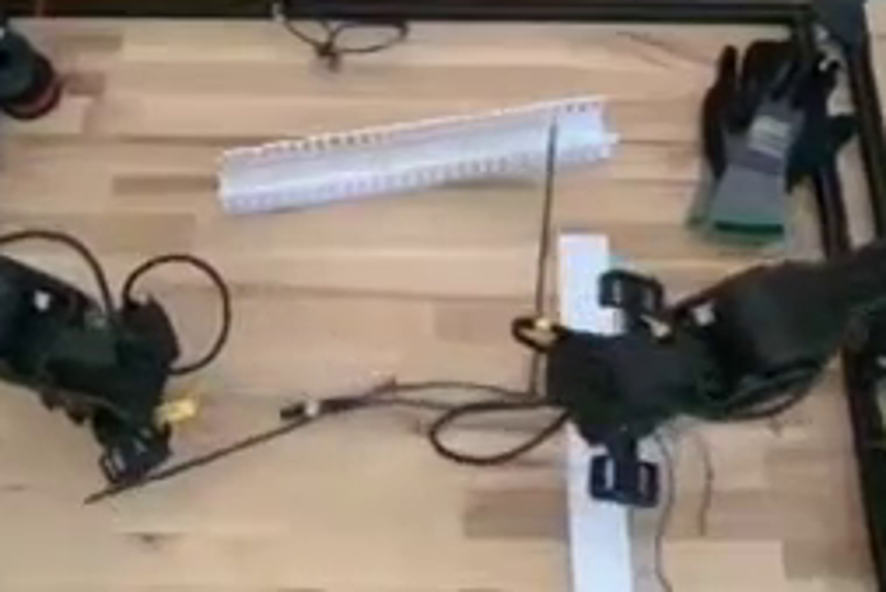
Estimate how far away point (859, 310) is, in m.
0.699
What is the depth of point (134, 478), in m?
0.899
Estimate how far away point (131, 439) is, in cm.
91.0
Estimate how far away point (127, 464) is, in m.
0.900
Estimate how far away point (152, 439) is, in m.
0.907
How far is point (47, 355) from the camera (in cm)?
82.3
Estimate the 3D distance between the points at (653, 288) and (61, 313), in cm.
46.2
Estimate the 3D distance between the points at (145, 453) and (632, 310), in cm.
40.7
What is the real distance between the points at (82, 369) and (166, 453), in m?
0.124
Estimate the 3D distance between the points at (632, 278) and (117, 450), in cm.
44.0
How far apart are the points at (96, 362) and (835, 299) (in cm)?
50.7
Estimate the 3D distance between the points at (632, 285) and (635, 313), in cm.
2.3
